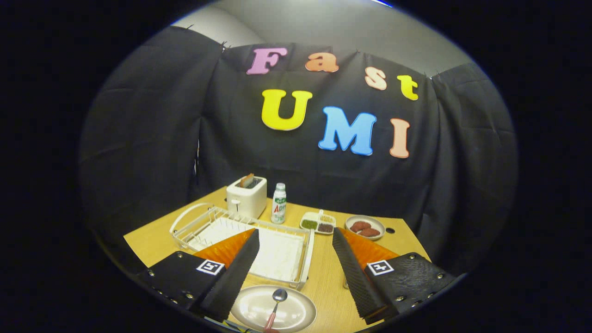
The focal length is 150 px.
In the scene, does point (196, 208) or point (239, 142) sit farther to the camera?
point (239, 142)

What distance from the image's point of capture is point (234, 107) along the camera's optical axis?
90.7 cm

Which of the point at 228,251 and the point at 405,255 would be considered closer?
the point at 405,255

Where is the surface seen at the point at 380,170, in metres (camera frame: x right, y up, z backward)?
(0.521, 0.012, -0.872)

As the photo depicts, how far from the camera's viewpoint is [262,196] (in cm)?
62.5

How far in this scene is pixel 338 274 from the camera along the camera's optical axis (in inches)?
13.74

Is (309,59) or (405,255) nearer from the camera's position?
(405,255)

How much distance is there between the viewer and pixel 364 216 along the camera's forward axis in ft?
2.194

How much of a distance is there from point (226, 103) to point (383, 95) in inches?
43.89

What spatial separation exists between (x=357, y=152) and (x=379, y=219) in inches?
18.57

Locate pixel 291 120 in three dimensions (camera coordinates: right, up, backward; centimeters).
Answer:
(-5.1, 37.4, -89.1)

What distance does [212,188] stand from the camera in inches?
40.03

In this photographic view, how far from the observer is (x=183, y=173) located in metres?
0.832

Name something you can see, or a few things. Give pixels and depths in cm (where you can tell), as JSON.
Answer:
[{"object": "pale oval plate", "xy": [252, 312]}, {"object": "toaster", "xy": [246, 196], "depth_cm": 50.8}, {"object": "white wire dish rack", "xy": [277, 251]}, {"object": "pink-handled metal spoon", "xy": [276, 305]}, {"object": "wooden table", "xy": [325, 281], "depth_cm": 31.6}]

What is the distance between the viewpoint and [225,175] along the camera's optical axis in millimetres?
987

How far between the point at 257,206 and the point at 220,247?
0.514 m

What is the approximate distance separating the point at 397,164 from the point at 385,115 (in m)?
0.377

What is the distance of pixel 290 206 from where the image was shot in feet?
2.500
